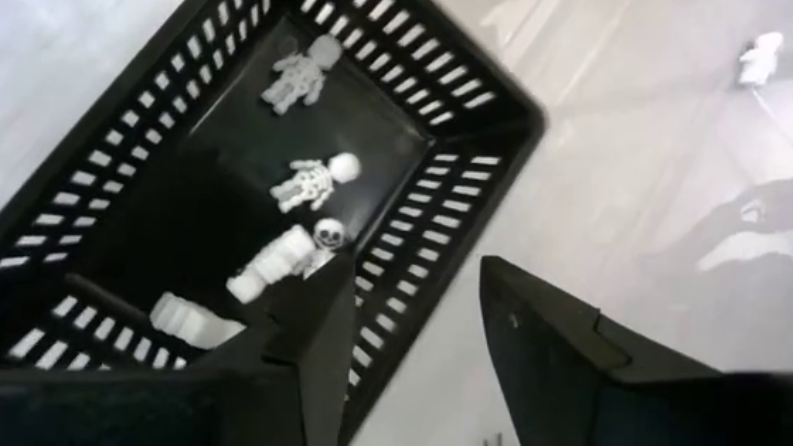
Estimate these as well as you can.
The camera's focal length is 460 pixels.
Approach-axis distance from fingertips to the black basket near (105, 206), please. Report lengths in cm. 4.4
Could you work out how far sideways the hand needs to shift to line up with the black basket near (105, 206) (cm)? left by 10.1
